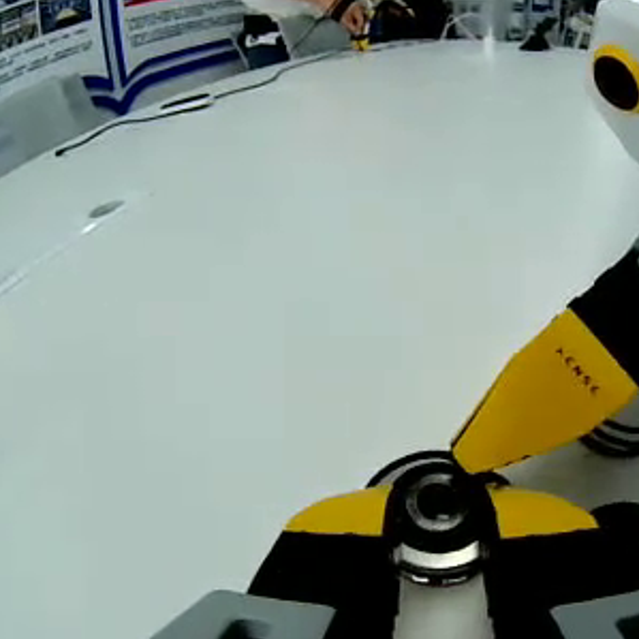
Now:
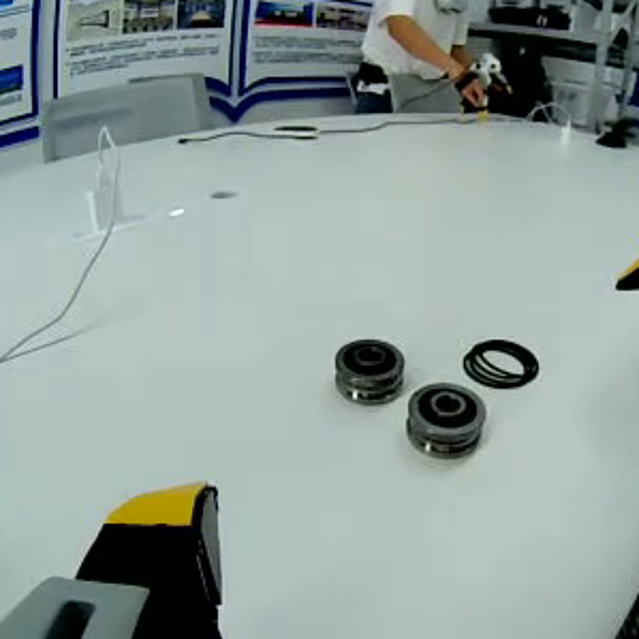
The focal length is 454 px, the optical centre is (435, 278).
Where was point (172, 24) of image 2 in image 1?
[36, 31]
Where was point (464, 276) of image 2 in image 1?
[482, 254]
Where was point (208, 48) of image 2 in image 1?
[80, 45]
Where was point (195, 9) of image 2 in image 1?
[58, 8]
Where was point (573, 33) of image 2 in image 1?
out of view
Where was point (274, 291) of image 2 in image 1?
[199, 365]
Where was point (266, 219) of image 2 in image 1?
[163, 230]
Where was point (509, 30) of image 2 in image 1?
out of view
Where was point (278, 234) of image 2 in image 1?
[184, 250]
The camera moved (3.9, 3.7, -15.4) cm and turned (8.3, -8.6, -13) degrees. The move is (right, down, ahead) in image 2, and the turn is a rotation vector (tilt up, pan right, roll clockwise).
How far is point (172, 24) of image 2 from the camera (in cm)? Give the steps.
In image 1: (36, 31)
Lens distortion: too large to triangulate
Depth ≈ 164.6 cm
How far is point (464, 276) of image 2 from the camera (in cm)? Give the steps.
In image 1: (482, 254)
Lens distortion: small
Without the rotation = (482, 254) rotated by (-8.3, 8.6, 13) degrees = (549, 339)
Disparity in x = 549 - 464 = 85 px
Pixels from centre = 549 - 435 = 114 px
Depth = (focal length · move right - pixels from centre · move ahead) / disparity = (454 · 3.9 - 114 · (-15.4)) / 85 = (1770.6 - (-1755.6)) / 85 = 3526.2 / 85 = 41.5 cm
